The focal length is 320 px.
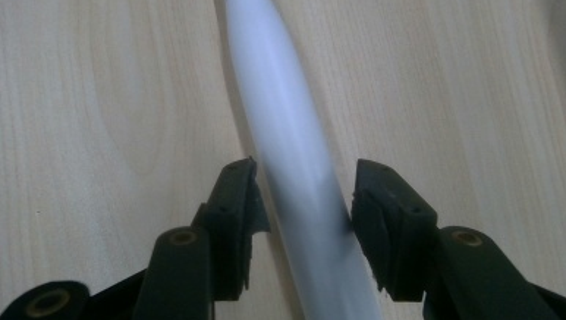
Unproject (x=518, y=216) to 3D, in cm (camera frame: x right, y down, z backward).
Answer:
(9.7, 2.3, -13.3)

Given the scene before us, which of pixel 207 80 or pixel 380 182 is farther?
pixel 207 80

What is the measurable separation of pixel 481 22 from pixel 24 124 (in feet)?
0.636

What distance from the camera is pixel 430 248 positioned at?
0.224 ft

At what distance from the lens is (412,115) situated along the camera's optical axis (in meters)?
0.133

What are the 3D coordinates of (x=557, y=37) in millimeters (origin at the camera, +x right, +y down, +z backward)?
(117, -52, -138)

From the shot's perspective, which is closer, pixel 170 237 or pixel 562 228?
pixel 170 237

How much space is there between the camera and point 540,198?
134 mm

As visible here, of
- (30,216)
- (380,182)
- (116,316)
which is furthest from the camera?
(30,216)

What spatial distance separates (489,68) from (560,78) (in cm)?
3.1

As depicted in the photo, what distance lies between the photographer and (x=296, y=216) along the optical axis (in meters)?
0.091

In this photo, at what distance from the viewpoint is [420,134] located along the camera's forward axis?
0.132 meters

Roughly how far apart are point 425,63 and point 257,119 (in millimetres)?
83

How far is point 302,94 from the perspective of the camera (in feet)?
0.306

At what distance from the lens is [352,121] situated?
0.131 m

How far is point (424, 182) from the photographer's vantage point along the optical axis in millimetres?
131

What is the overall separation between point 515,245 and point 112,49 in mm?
184

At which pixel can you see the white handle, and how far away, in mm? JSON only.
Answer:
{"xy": [273, 75], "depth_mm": 91}
